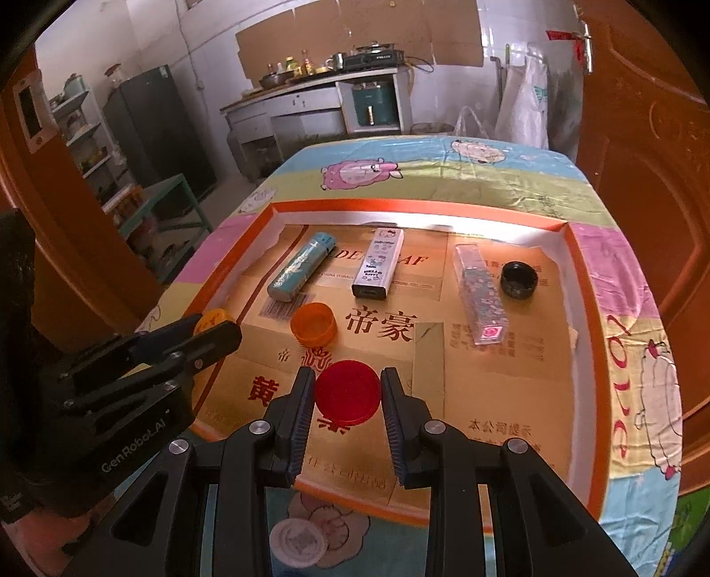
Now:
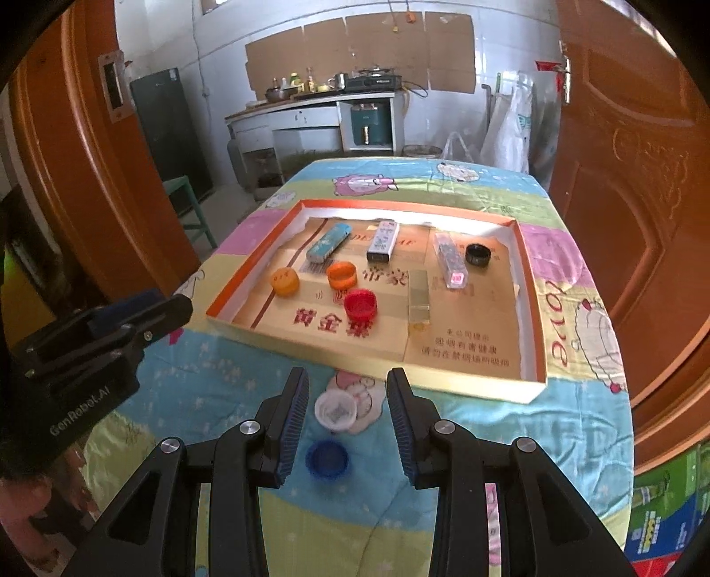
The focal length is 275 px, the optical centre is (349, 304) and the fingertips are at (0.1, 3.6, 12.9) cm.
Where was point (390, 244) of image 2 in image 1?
[388, 268]
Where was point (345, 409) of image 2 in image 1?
[314, 535]
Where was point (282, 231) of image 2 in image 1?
[246, 250]
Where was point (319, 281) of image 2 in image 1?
[285, 331]
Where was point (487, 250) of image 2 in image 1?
[531, 270]
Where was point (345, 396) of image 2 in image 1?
[312, 524]
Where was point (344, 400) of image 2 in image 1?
[311, 526]
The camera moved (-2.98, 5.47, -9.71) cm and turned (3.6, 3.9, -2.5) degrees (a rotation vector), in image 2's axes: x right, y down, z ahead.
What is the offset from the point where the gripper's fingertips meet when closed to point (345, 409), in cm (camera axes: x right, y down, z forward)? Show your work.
In image 1: (314, 535)
Lens distortion: too large to triangulate
Depth by eye: about 18.9 cm
Right of the camera: about -0.3 cm
Down from the camera: about 7.6 cm
From the fingertips = (right, down, depth) - fingertips = (-0.3, 7.6, 18.9) - (0.1, 3.6, 12.9) = (-0.4, 4.0, 6.0) cm
If I closed now, would that point be between the fingertips? no
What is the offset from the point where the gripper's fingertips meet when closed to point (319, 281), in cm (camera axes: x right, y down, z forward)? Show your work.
In image 1: (285, 331)
Lens distortion: small
Without the rotation = (285, 331) rotated by (-3.6, -3.9, 2.5) degrees = (263, 346)
Shift in y = 346 - 281 = 65 px
Pixels from centre = 346 - 304 = 42 px
Depth = (focal length * move down - pixels from centre * move ahead) / shift = (275 * 5.47 - 42 * (-9.71)) / 65 = (1504.25 - (-407.82)) / 65 = 1912.07 / 65 = 29.4 cm
Right of the camera = (x - centre x) * depth / focal length = (319 - 349) * 29.4 / 275 = -3.2 cm
Down from the camera = (y - centre y) * depth / focal length = (281 - 304) * 29.4 / 275 = -2.5 cm
From the fingertips = (right, down, depth) - fingertips = (-3.2, -2.5, 29.4) - (0.1, 3.6, 12.9) = (-3.3, -6.1, 16.5) cm
If I closed now, would that point be between the fingertips? no
